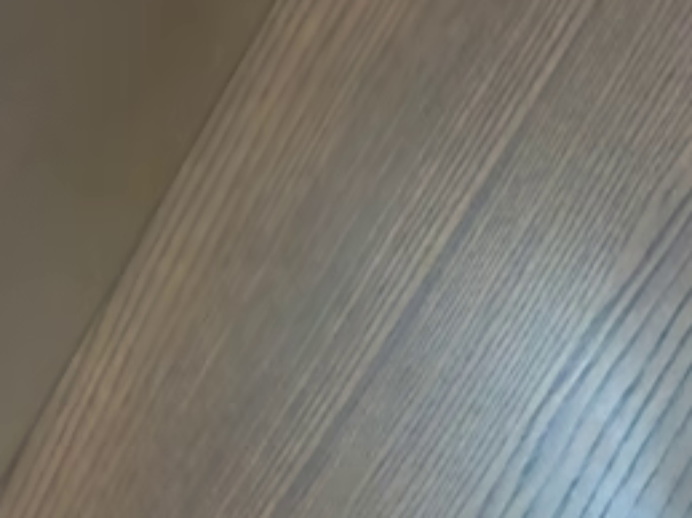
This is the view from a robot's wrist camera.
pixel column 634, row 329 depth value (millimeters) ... 395
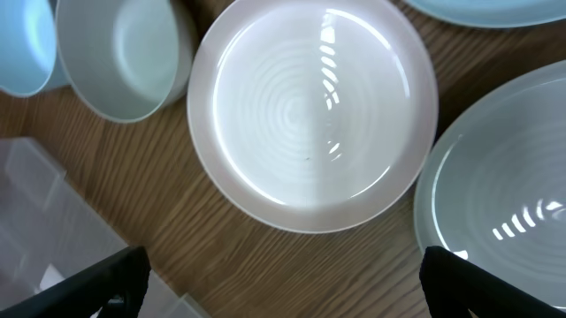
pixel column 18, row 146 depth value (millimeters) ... 345
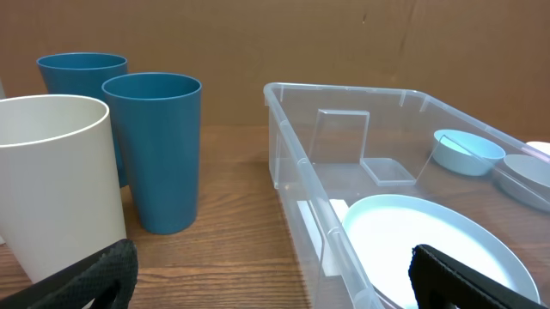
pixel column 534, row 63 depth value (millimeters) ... 648
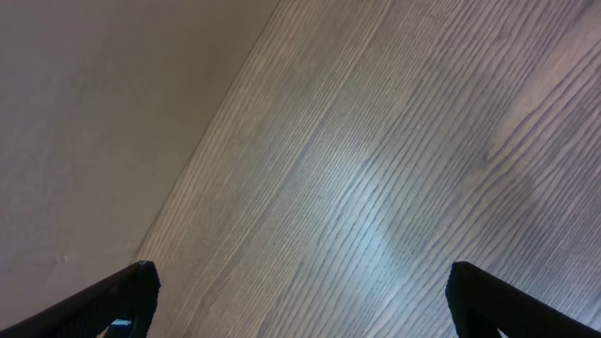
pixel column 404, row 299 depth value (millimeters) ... 379
